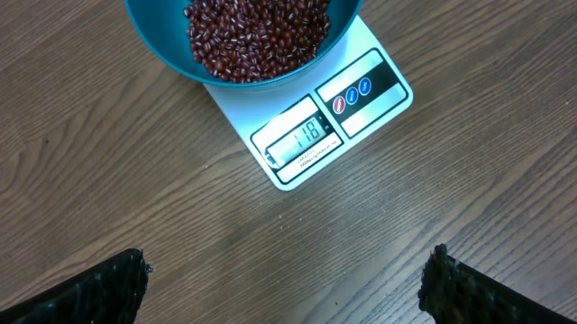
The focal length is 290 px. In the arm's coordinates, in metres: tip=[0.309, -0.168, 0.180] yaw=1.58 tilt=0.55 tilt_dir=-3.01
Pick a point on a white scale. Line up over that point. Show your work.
White scale: pixel (371, 54)
Where the gripper would land: (302, 214)
Offset right in the picture ≈ 0.062 m
Offset up in the picture ≈ 0.146 m
Picture right, in the arm's axes = (cos(yaw), sin(yaw)) = (cos(1.58), sin(1.58)) = (-0.009, 1.000)
Picture up, in the arm's axes = (-sin(yaw), cos(yaw)) = (-1.000, -0.009)
Move = offset right × picture right + offset up × picture up = 0.062 × (-0.009, 1.000) + 0.146 × (-1.000, -0.009) = (-0.147, 0.061) m
Target = tip + move = (0.309, -0.168) + (-0.147, 0.061) = (0.162, -0.107) m
Distance to move = √((-0.147)² + 0.061²) = 0.159 m
Lined up to begin with (within 0.02 m)? 0.159 ≥ 0.02, so no
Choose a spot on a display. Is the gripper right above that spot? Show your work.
Display: pixel (303, 136)
Where the gripper would land: (302, 214)
Offset right in the picture ≈ 0.001 m
Offset up in the picture ≈ 0.072 m
Picture right, in the arm's axes = (cos(yaw), sin(yaw)) = (cos(1.58), sin(1.58)) = (-0.009, 1.000)
Picture up, in the arm's axes = (-sin(yaw), cos(yaw)) = (-1.000, -0.009)
Move = offset right × picture right + offset up × picture up = 0.001 × (-0.009, 1.000) + 0.072 × (-1.000, -0.009) = (-0.072, 0.000) m
Target = tip + move = (0.309, -0.168) + (-0.072, 0.000) = (0.237, -0.168) m
Distance to move = √((-0.072)² + 0.000²) = 0.072 m
Lined up (within 0.02 m)? 0.072 ≥ 0.02, so no
